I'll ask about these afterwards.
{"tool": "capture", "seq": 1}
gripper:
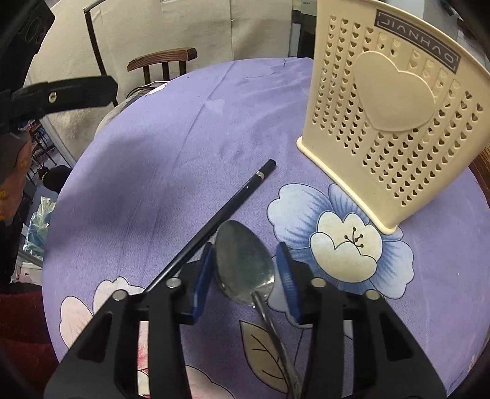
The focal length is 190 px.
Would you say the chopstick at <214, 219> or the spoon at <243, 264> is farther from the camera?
The chopstick.
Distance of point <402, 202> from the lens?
10.6 centimeters.
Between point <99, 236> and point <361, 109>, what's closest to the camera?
Point <361, 109>.
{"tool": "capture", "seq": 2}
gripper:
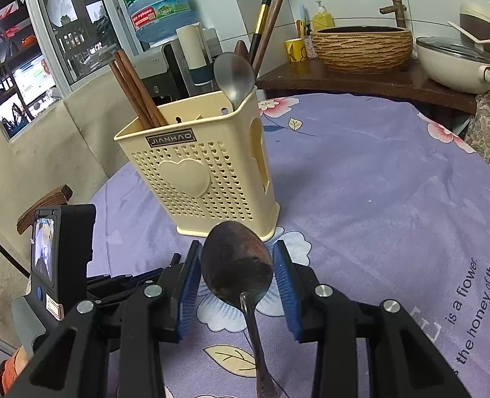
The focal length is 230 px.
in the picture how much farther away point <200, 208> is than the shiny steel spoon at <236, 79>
8.9 centimeters.
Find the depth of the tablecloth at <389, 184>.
26.2 centimeters.
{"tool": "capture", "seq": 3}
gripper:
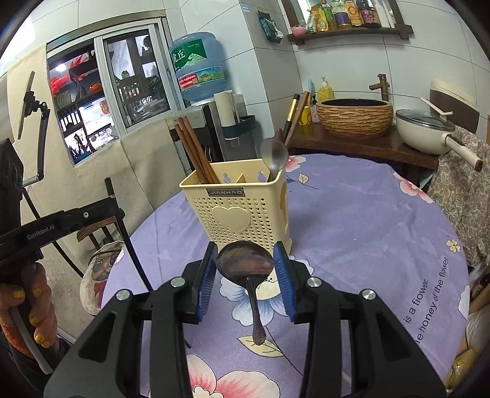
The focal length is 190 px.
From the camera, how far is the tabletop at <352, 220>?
31.6 centimeters.
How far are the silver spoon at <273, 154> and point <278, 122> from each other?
83.7 centimeters.
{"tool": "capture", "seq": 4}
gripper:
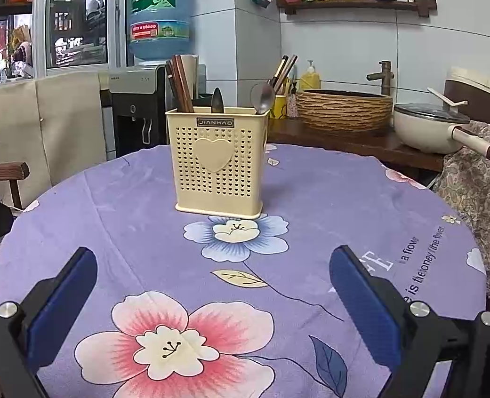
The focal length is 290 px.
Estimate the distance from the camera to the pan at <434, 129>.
70.9 centimeters.
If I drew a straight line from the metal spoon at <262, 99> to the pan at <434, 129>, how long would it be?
63.0 centimeters.
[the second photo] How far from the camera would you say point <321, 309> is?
7.3 centimeters.
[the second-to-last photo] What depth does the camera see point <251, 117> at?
91.2 centimeters.
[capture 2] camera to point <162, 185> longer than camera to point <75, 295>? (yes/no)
Yes.
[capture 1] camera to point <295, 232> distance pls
13.6 centimeters.
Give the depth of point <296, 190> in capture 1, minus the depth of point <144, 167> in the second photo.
-7.4 centimeters.
